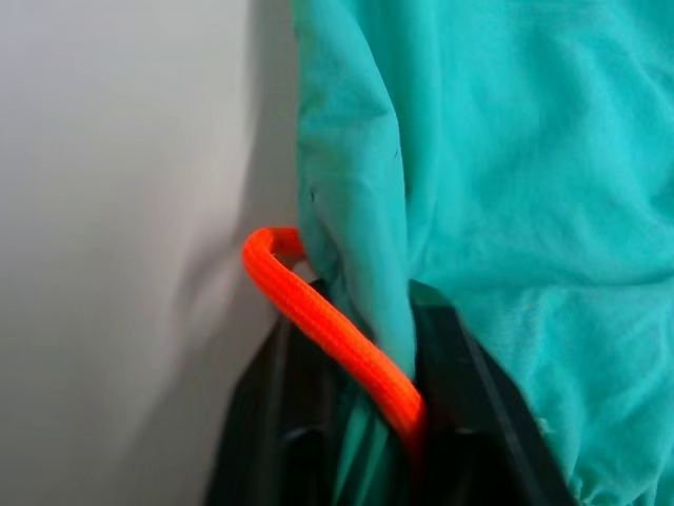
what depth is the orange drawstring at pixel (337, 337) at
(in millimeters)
It's roughly 61 mm from the lens.
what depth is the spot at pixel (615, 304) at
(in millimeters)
It's roughly 103 mm from the lens.
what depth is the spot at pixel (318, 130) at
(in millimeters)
It's roughly 83 mm from the lens.
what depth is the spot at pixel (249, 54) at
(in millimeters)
It's roughly 120 mm from the lens.
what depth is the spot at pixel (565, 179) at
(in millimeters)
It's roughly 110 mm from the lens.
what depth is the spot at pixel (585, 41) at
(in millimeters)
It's roughly 121 mm from the lens.
